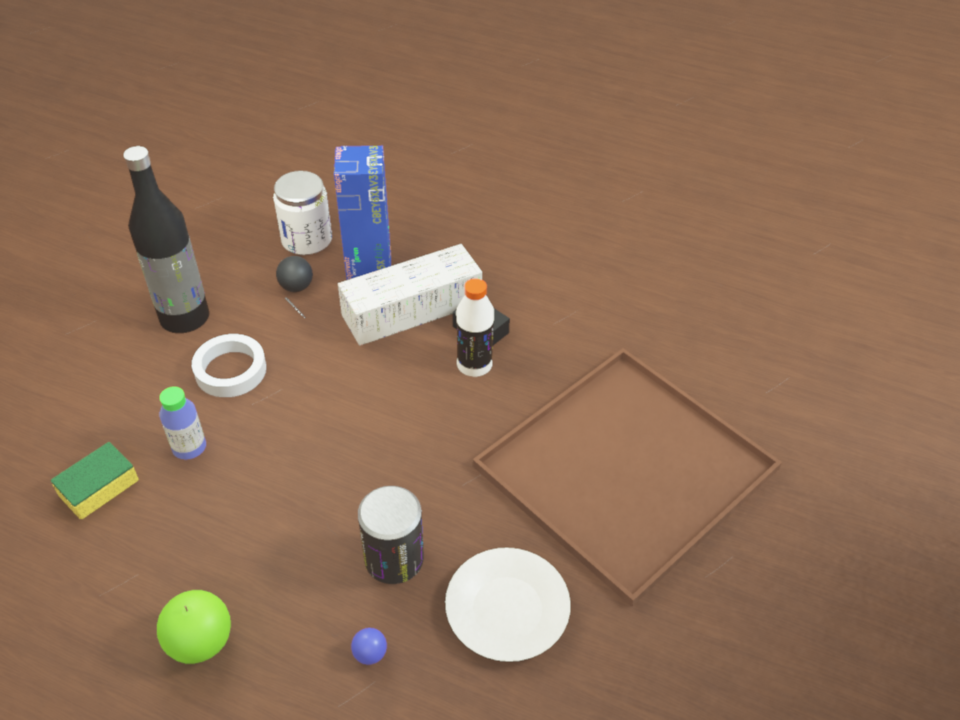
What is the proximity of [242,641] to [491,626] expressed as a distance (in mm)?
292

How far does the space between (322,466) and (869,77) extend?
140.5 centimetres

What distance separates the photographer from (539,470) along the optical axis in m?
1.309

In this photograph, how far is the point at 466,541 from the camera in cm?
123.7

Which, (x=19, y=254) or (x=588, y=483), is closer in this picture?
(x=588, y=483)

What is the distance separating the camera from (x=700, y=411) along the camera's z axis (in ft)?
4.506

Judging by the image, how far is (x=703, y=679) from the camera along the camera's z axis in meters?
1.117

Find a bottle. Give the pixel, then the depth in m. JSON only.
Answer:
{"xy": [474, 330], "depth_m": 1.354}

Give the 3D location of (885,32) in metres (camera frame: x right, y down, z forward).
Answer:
(0.875, -0.707, 2.106)

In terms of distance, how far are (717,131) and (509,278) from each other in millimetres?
577

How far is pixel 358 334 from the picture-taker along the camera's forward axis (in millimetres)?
1445

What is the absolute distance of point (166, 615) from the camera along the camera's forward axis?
1089mm

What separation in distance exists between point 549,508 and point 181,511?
0.476 metres

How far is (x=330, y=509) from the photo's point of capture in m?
1.267

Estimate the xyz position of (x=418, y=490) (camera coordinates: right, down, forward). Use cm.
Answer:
(-8.1, 17.2, 128.8)

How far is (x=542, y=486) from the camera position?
1291 mm

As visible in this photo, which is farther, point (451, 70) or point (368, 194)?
point (451, 70)

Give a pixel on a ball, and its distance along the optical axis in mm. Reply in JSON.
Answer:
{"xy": [294, 274], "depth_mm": 1498}
